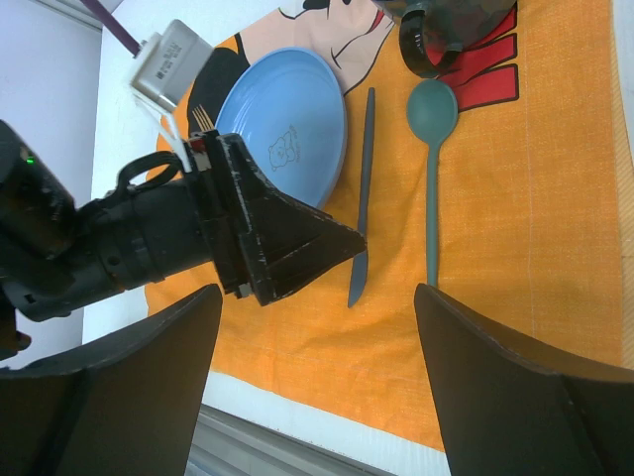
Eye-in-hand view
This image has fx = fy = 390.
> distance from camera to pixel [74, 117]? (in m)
0.821 m
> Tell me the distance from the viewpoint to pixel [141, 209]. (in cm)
21.8 cm
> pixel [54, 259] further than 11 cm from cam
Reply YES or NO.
YES
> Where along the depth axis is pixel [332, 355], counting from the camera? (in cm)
34.0 cm
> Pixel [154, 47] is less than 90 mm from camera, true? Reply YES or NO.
NO
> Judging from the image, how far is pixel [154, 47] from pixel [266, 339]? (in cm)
28.4 cm
